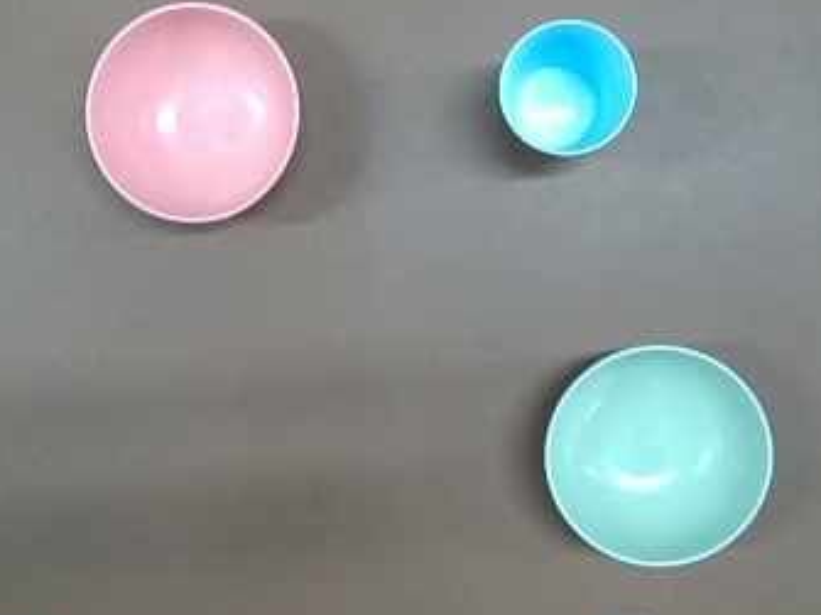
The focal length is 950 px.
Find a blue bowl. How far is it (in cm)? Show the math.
Location: (567, 79)
Edges: (568, 20), (568, 155)
Span in pixels = 155 - 20 = 135 px
Physical span ~ 8.5 cm
Depth = focal length * physical span / span in pixels = 950 * 8.5 / 135 = 59.8 cm
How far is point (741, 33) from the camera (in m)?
0.606
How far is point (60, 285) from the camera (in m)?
0.656
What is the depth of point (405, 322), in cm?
63.5
